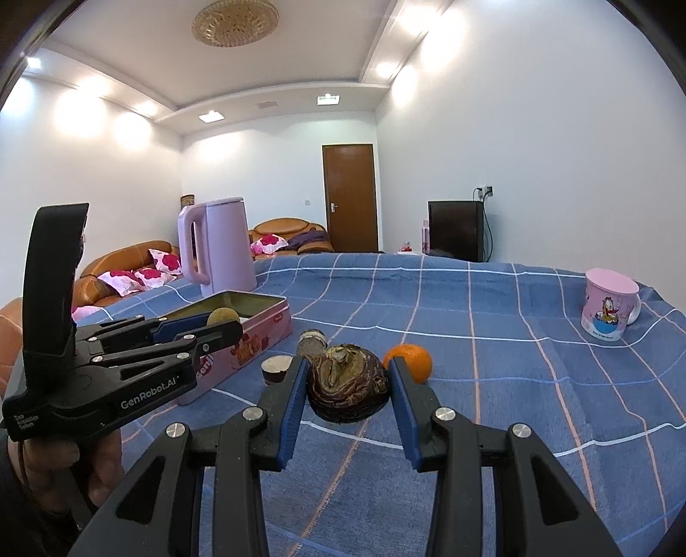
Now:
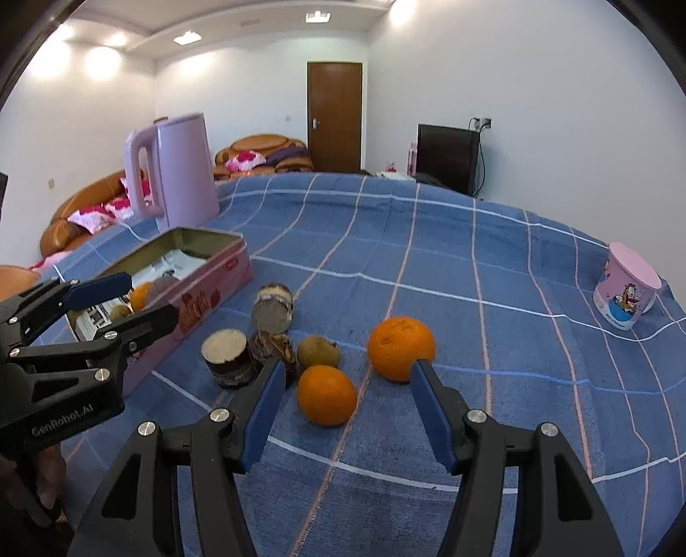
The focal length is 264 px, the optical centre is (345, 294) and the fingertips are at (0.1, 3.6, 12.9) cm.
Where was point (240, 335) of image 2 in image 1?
[290, 357]
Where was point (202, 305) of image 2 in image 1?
[255, 345]
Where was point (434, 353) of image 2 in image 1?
[431, 369]
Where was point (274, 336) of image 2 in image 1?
[315, 357]
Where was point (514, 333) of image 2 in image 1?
[501, 354]
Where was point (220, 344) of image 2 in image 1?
[275, 363]
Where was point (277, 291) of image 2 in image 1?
[316, 333]
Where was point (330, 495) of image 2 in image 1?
[355, 459]
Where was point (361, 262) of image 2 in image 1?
[378, 319]
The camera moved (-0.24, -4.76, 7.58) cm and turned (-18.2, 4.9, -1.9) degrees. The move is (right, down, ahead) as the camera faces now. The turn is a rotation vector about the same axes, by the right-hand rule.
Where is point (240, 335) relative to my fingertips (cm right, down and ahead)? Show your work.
In image 1: (290, 357)
Lens distortion: small
With the camera's turn undone = (290, 357) rotated by (18.2, -4.9, 1.9) degrees = (267, 270)
Shift in y = 270 - 335 = -65 px
Pixels from centre = 270 - 294 = -24 px
Depth = (focal length * move down - pixels from centre * move ahead) / shift = (264 * (-4.76) - (-24) * 7.58) / (-65) = (-1256.64 - (-181.92)) / (-65) = -1074.72 / (-65) = 16.5 cm
Right of the camera: about -7.1 cm
Down from the camera: about 2.7 cm
From the fingertips = (right, down, depth) - fingertips = (-7.1, 2.7, 16.5) - (0.1, 3.6, 12.9) = (-7.2, -0.9, 3.6) cm
Would the fingertips close on that exact spot? no
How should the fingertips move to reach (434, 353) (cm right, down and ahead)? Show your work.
In image 1: (431, 369)
Lens distortion: small
With the camera's turn undone = (431, 369) rotated by (18.2, -4.9, 1.9) degrees = (403, 285)
Shift in y = 285 - 353 = -68 px
Pixels from centre = 285 - 294 = -9 px
Depth = (focal length * move down - pixels from centre * move ahead) / shift = (264 * (-4.76) - (-9) * 7.58) / (-68) = (-1256.64 - (-68.22)) / (-68) = -1188.42 / (-68) = 17.5 cm
Right of the camera: about 6.2 cm
Down from the camera: about 4.1 cm
From the fingertips = (right, down, depth) - fingertips = (6.2, 4.1, 17.5) - (0.1, 3.6, 12.9) = (6.1, 0.5, 4.6) cm
Would the fingertips close on that exact spot? no
